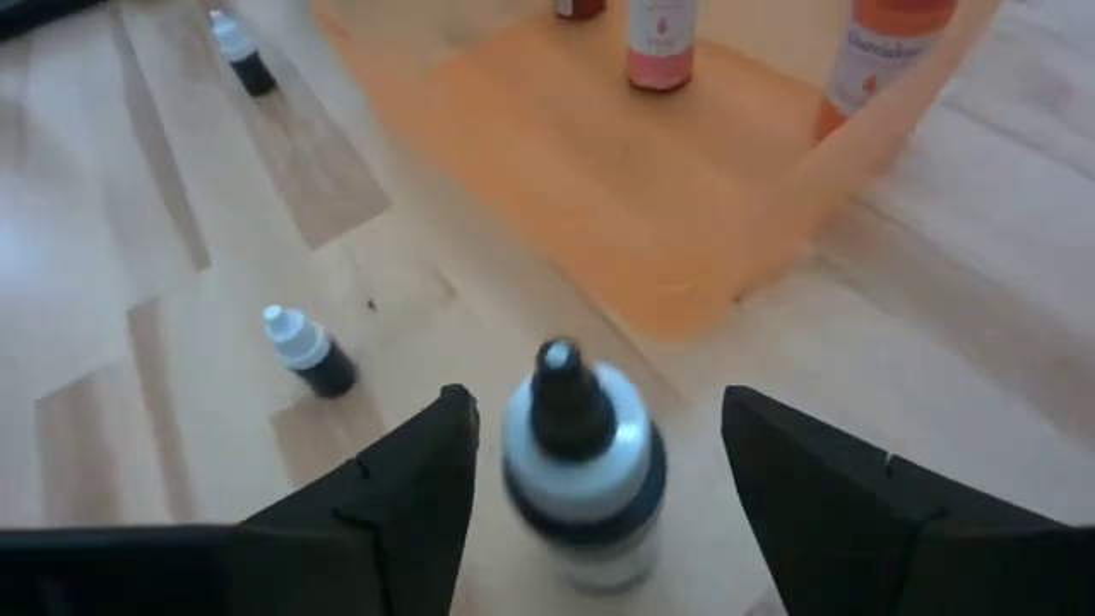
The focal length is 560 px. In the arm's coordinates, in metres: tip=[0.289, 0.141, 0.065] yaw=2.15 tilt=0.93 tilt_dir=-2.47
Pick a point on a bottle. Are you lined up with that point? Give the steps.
Bottle: pixel (579, 459)
Going straight down, the gripper lands at: (603, 406)
Error right in the picture ≈ -0.004 m
Error up in the picture ≈ -0.013 m
Picture right, in the arm's axes = (cos(yaw), sin(yaw)) = (cos(2.15), sin(2.15)) = (-0.547, 0.837)
Picture up, in the arm's axes = (-sin(yaw), cos(yaw)) = (-0.837, -0.547)
Move = error right × picture right + error up × picture up = -0.004 × (-0.547, 0.837) + (-0.013) × (-0.837, -0.547) = (0.013, 0.004) m
Goal = tip + move = (0.289, 0.141) + (0.013, 0.004) = (0.302, 0.145) m
Distance to move = √(0.013² + 0.004²) = 0.014 m
Lined up (within 0.02 m)? 0.014 < 0.02, so yes
